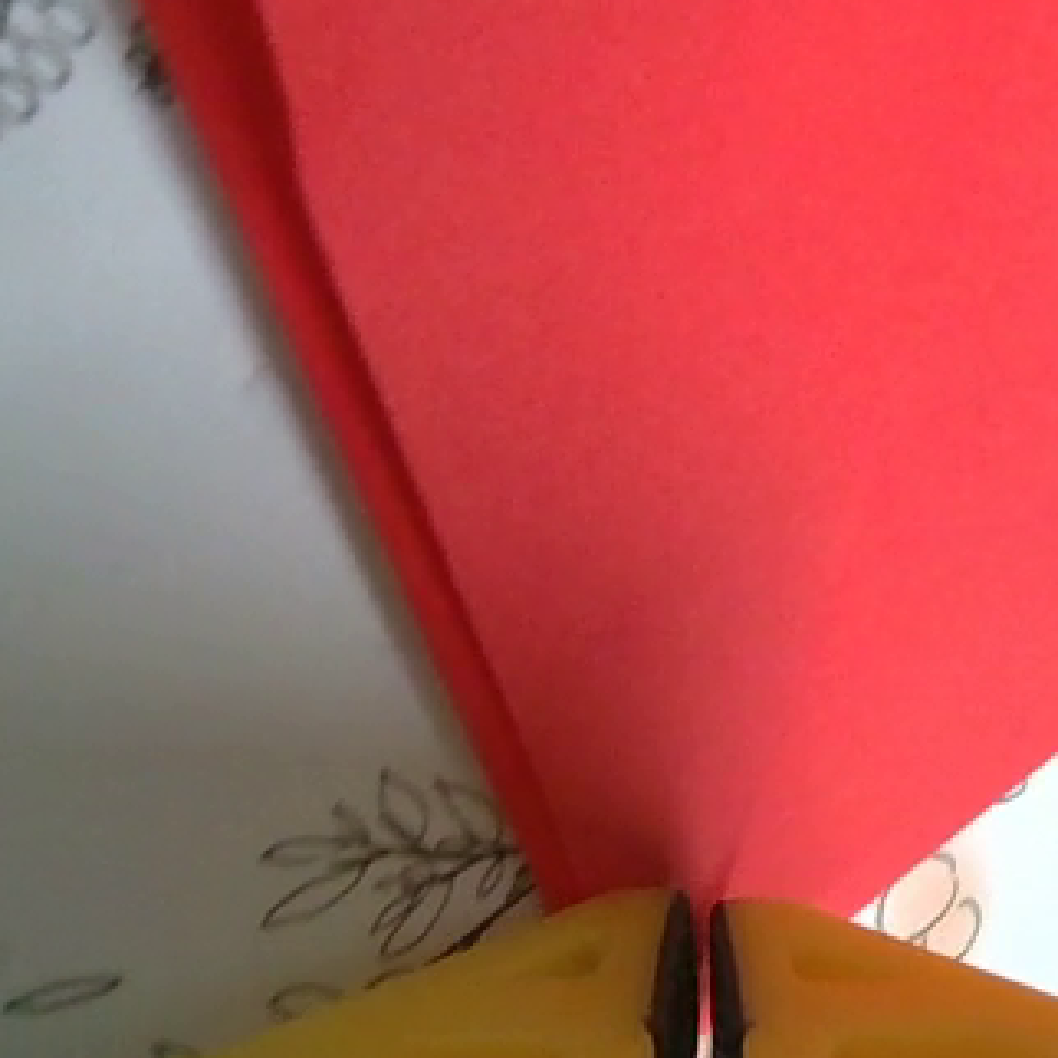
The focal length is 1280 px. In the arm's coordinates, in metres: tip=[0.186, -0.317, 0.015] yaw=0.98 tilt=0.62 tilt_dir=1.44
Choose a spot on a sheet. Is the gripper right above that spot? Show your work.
Sheet: pixel (763, 320)
Going straight down, the gripper lands at: (681, 938)
Gap right in the picture ≈ 0.005 m
Gap up in the picture ≈ 0.047 m
Picture right, in the arm's axes = (cos(yaw), sin(yaw)) = (cos(0.98), sin(0.98)) = (0.557, 0.830)
Picture up, in the arm's axes = (-sin(yaw), cos(yaw)) = (-0.830, 0.557)
Move = gap right * picture right + gap up * picture up = 0.005 * (0.557, 0.830) + 0.047 * (-0.830, 0.557) = (-0.036, 0.030) m
Goal = tip + move = (0.186, -0.317) + (-0.036, 0.030) = (0.150, -0.287) m
Length of the move = sqrt((-0.036)^2 + 0.030^2) = 0.047 m
Lined up (within 0.02 m)? 0.047 >= 0.02, so no
